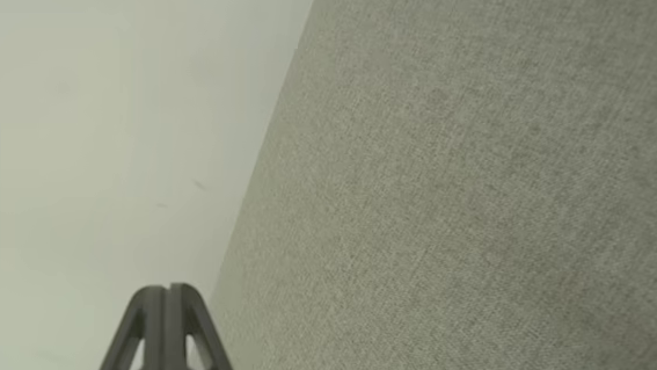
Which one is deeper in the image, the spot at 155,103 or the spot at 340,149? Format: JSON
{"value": "spot at 155,103"}

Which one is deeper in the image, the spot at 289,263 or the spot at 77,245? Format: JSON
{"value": "spot at 77,245"}

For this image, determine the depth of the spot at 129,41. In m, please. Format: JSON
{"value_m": 0.542}

